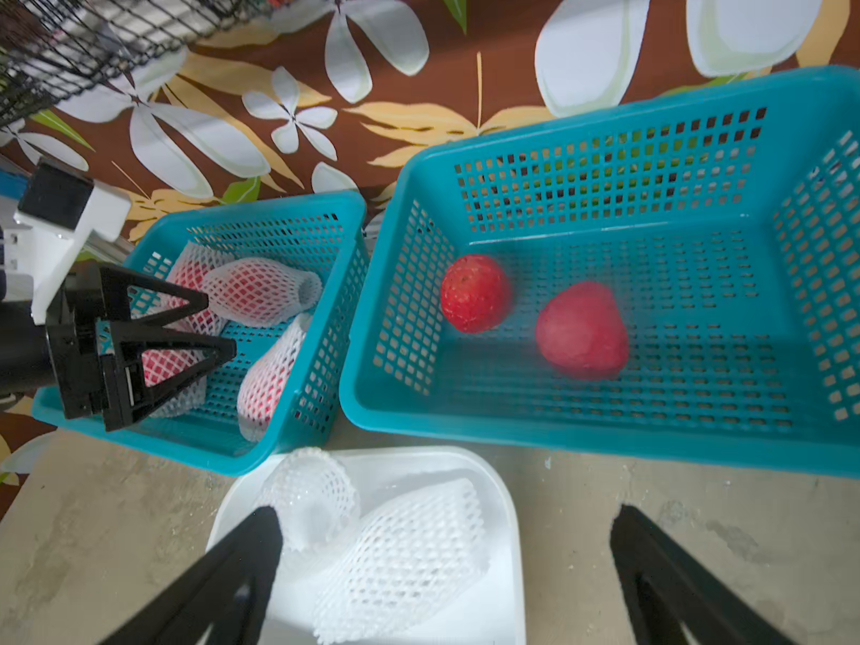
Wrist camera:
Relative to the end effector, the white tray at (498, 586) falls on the right.
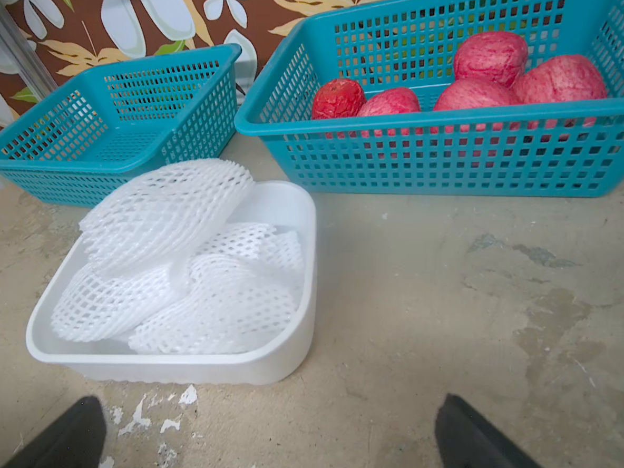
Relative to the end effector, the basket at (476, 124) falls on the right.
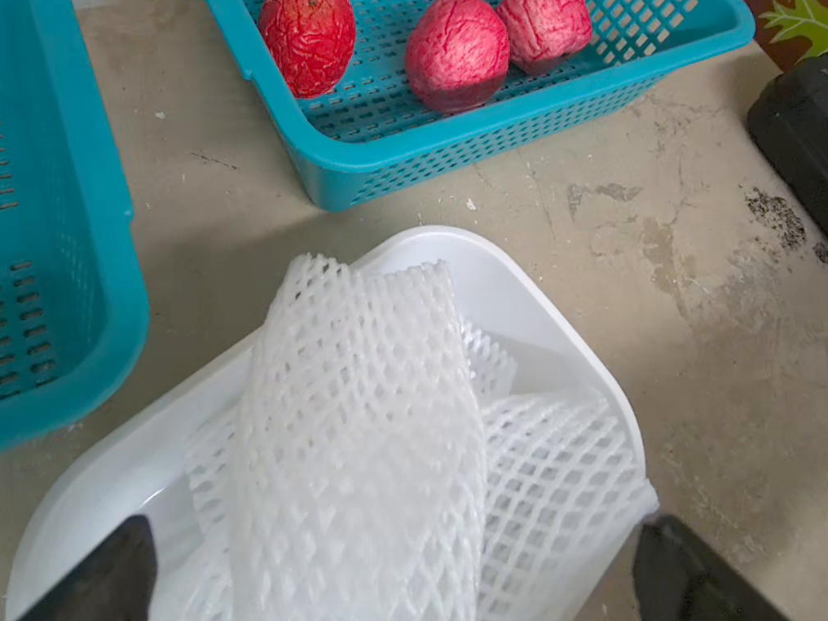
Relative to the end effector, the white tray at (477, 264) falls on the right.
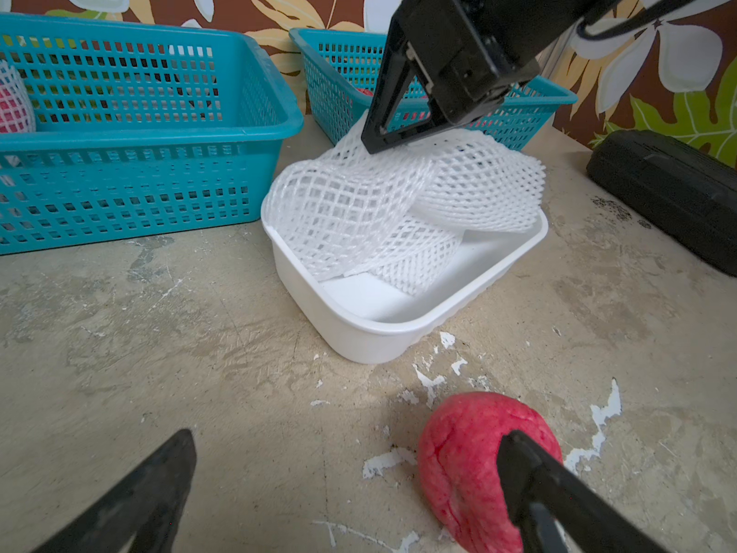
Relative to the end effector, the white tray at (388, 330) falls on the right.
